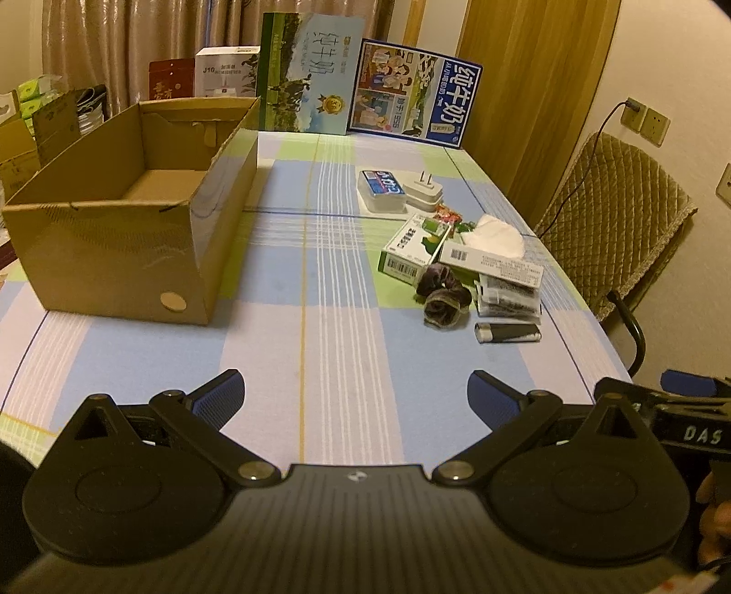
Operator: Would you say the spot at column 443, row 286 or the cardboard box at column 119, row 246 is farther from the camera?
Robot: The spot at column 443, row 286.
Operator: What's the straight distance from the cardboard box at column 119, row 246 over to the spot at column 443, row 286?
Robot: 12.1 inches.
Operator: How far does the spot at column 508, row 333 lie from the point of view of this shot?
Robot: 13.3 inches.
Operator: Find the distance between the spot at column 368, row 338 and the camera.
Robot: 12.5 inches.
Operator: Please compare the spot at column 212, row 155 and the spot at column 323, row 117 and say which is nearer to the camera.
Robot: The spot at column 212, row 155.
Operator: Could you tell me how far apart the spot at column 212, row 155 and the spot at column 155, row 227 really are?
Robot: 13.5 inches.
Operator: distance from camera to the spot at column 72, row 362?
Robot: 9.0 inches.
